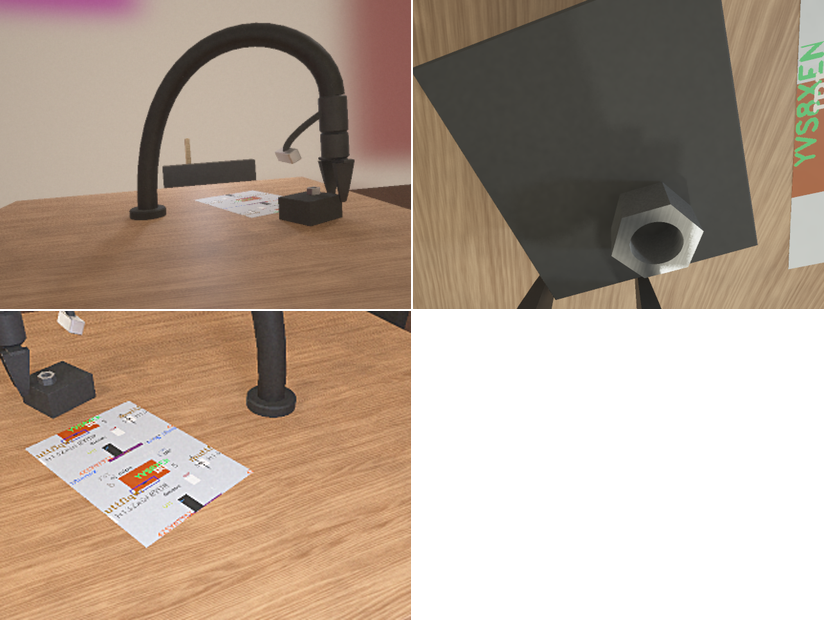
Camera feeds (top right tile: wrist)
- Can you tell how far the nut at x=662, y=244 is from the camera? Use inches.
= 3.6
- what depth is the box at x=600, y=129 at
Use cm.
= 7.9
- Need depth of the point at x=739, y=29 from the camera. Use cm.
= 11.4
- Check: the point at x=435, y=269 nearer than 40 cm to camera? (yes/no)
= Yes
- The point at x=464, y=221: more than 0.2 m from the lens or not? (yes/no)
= No
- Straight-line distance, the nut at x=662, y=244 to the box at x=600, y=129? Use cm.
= 4.6
